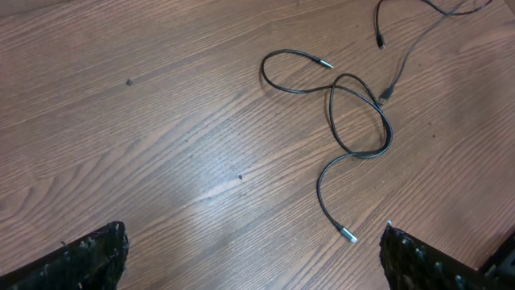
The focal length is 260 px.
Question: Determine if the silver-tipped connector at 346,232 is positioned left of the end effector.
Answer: No.

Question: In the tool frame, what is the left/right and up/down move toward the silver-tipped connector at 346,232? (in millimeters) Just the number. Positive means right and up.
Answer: [145, -246]

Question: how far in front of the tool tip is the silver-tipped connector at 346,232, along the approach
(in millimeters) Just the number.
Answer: 252

